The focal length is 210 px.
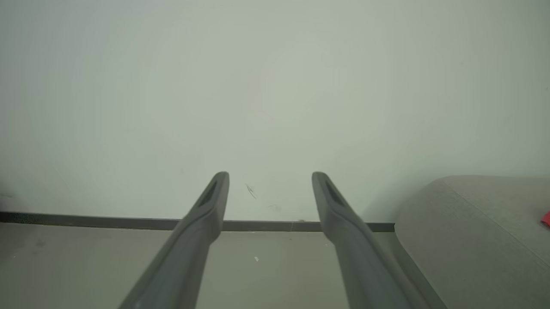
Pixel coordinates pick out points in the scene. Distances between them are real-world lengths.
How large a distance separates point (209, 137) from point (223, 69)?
17.7cm

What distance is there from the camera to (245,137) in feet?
1.84

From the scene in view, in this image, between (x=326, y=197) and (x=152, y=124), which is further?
(x=152, y=124)

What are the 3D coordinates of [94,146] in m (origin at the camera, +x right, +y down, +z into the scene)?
(-0.465, -0.008, 0.534)

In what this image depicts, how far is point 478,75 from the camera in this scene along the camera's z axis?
0.52 meters

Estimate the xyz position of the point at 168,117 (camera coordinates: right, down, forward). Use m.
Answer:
(-0.259, -0.078, 0.516)

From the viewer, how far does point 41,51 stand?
41.9 centimetres

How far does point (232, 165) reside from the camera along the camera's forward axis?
1.959 ft

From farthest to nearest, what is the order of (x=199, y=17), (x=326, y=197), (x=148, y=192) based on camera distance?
1. (x=148, y=192)
2. (x=199, y=17)
3. (x=326, y=197)

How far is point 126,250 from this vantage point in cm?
59.6

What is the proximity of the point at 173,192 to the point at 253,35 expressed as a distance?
486 millimetres

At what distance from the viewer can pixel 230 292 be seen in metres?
0.53

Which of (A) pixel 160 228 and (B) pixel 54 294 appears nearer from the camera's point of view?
(B) pixel 54 294

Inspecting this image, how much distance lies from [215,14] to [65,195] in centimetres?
66.7

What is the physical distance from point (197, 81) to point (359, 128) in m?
0.43

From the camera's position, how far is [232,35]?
445 millimetres

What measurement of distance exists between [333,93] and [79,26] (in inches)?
22.40

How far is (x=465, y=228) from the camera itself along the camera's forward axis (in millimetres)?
444

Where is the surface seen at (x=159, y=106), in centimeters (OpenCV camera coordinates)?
(-27.3, -10.3, 50.1)

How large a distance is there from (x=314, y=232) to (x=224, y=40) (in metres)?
0.66

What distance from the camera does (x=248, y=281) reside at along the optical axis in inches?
22.31

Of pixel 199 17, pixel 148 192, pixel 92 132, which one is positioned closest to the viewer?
pixel 199 17

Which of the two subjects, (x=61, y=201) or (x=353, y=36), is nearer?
(x=353, y=36)
